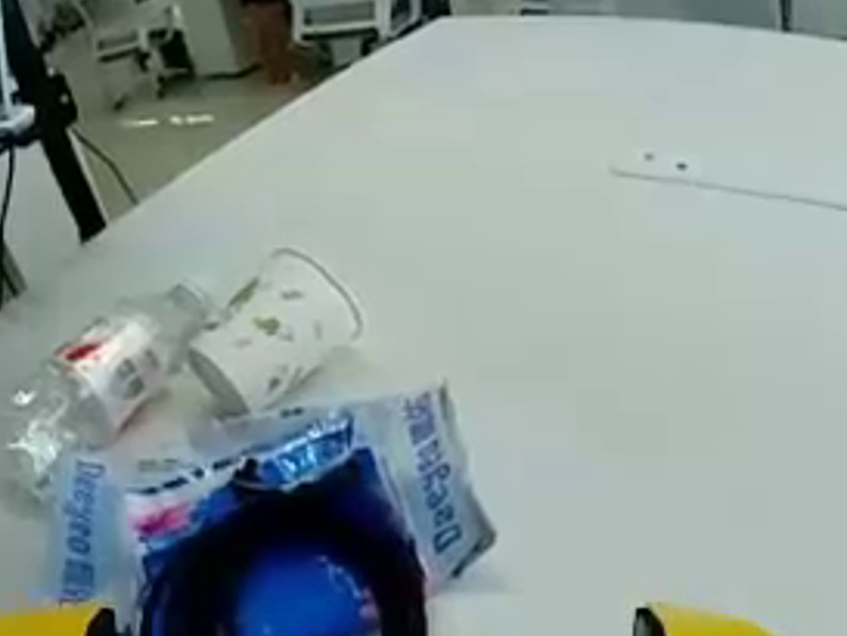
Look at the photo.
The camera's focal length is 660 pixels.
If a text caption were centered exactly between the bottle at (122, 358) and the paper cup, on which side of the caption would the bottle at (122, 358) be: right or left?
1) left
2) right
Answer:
1) left
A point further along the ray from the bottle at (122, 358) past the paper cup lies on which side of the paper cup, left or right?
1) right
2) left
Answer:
1) right
